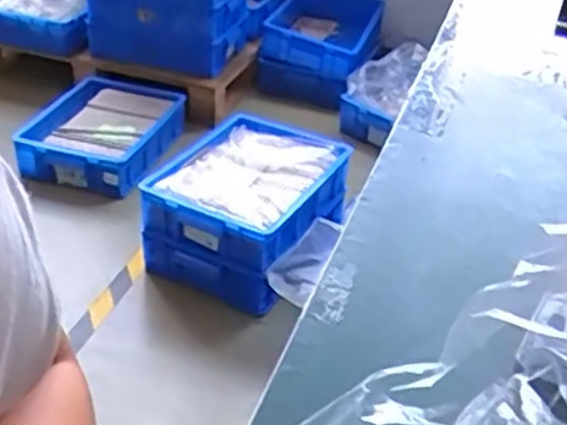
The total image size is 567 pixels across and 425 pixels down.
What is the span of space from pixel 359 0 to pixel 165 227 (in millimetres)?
1510

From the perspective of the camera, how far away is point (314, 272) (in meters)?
1.501

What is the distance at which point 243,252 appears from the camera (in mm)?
1512

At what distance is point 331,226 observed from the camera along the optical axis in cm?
149.7

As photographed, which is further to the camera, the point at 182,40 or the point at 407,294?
the point at 182,40

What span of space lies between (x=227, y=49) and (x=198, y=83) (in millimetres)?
188

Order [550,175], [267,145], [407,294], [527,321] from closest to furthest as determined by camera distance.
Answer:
1. [527,321]
2. [407,294]
3. [550,175]
4. [267,145]

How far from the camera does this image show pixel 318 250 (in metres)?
1.497

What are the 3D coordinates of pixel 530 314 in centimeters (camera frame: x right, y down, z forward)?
(10.1, 4.2, 31.9)

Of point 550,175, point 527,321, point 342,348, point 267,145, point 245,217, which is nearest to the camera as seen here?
point 527,321

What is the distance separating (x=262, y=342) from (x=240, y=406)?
0.167 meters

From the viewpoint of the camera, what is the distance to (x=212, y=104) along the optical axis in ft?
7.531

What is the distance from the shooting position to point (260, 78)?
2653 mm

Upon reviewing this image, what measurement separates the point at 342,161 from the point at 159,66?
83.4 centimetres

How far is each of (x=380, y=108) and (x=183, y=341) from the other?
1.016 meters

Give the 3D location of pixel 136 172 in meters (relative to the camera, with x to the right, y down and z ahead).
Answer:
(-0.377, -0.102, 1.973)

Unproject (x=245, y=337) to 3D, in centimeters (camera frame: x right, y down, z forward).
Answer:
(-7.8, 25.3, 156.2)

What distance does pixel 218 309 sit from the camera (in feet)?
5.308

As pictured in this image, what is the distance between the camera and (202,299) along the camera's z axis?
1637 millimetres

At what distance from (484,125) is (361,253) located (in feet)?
0.750

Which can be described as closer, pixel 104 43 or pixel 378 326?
pixel 378 326

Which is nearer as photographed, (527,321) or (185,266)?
(527,321)

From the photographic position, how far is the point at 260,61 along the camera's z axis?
2595 mm
